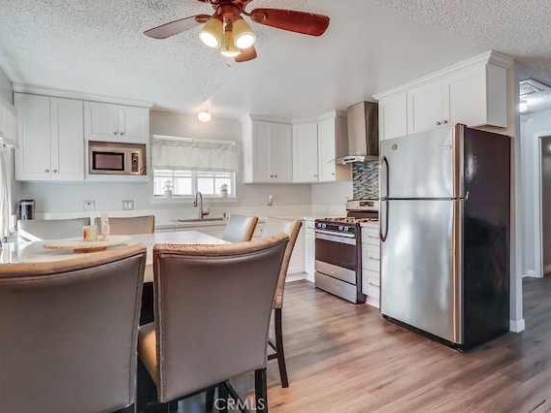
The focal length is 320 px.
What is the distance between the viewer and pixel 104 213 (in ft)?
6.26

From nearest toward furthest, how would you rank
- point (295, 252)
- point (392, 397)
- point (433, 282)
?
point (392, 397), point (433, 282), point (295, 252)

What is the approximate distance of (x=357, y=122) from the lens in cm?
386

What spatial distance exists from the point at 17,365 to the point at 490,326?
2893 millimetres

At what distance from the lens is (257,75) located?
293cm

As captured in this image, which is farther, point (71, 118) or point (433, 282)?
point (71, 118)

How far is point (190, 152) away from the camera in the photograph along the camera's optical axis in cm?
426

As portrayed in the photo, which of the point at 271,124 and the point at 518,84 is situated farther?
the point at 271,124

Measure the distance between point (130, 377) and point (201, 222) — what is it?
291 centimetres

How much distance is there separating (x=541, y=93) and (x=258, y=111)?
10.5 ft

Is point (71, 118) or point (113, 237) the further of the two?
point (71, 118)

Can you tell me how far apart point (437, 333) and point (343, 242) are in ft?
4.28

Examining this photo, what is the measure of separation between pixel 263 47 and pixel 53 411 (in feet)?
7.68

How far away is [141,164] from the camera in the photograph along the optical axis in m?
3.72

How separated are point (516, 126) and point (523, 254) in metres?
2.49

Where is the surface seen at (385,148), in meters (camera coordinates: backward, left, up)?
(-2.83, -0.98, 0.52)

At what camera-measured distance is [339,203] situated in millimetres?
4622

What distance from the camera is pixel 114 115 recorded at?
360 centimetres

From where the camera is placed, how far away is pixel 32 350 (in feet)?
2.79

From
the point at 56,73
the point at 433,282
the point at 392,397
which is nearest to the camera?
the point at 392,397

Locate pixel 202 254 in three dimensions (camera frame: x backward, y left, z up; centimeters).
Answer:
(-101, 23, -15)

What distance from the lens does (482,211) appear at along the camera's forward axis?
94.1 inches

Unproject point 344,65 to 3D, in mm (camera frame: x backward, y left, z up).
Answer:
(-2719, -594, 1204)
